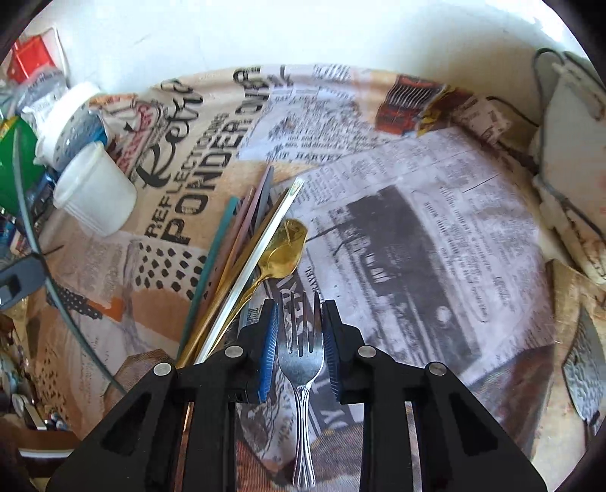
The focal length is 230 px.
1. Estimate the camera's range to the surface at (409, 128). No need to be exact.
Around 24 centimeters.
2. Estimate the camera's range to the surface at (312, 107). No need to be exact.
Around 27 centimeters.
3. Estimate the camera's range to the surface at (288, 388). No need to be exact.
Around 14 centimeters.
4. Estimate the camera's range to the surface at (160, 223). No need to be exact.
Around 22 centimeters.
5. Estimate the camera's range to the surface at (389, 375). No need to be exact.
Around 6 centimeters.
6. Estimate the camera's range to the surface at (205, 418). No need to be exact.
Around 5 centimeters.
